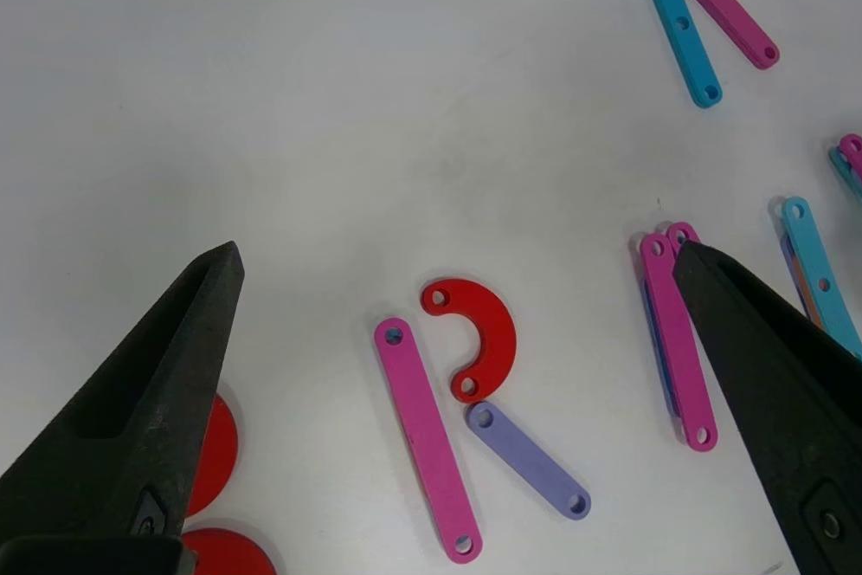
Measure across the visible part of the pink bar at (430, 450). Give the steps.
Physical size ≈ 13.2 cm
Endpoints: (387, 319), (467, 562)
Apparent size = √((467 − 387)² + (562 − 319)²) = 256 px
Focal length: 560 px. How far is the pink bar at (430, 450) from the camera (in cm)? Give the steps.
Depth = focal length × physical size ÷ apparent size = 560 × 13.2 ÷ 256 = 28.9 cm
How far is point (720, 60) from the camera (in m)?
0.380
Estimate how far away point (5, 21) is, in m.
0.288
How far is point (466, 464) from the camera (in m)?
0.301
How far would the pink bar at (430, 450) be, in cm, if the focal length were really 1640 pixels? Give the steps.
Depth = focal length × physical size ÷ apparent size = 1640 × 13.2 ÷ 256 = 84.6 cm
